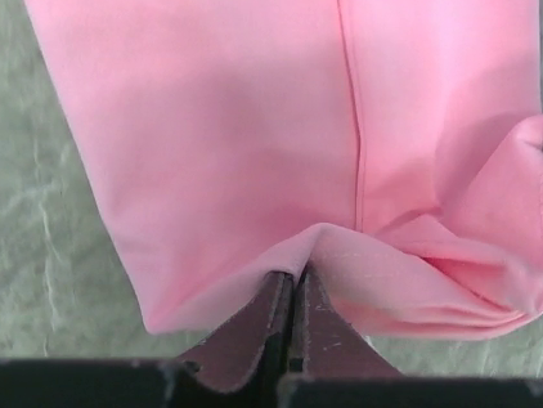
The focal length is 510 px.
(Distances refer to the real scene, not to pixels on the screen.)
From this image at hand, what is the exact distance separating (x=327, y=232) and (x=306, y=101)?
0.071 meters

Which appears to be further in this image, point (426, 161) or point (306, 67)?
point (426, 161)

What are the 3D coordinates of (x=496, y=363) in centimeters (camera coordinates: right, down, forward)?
(13.3, 9.5, 28.5)

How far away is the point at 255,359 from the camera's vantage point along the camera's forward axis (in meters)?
0.080

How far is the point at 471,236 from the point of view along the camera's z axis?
198mm

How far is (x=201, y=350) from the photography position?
0.085 m

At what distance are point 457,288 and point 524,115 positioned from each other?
0.364 ft

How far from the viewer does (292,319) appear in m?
0.103

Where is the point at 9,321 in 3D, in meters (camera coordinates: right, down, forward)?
(-0.092, 0.041, 0.184)

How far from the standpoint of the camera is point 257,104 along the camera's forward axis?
0.195 metres

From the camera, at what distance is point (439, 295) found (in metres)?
0.172

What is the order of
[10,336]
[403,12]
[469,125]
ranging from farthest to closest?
1. [469,125]
2. [403,12]
3. [10,336]

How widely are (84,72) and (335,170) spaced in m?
0.100

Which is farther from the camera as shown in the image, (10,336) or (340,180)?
(340,180)

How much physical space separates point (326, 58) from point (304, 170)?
0.045 metres

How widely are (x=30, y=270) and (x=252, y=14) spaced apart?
4.78 inches

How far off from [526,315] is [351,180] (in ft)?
0.285

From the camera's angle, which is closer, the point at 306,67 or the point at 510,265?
the point at 510,265

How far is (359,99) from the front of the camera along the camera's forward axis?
207 mm

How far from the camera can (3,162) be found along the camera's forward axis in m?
0.174

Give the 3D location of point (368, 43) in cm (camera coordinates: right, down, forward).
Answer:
(4.0, -6.6, 20.5)

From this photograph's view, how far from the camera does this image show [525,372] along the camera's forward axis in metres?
0.297

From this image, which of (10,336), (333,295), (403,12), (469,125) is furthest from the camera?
(469,125)
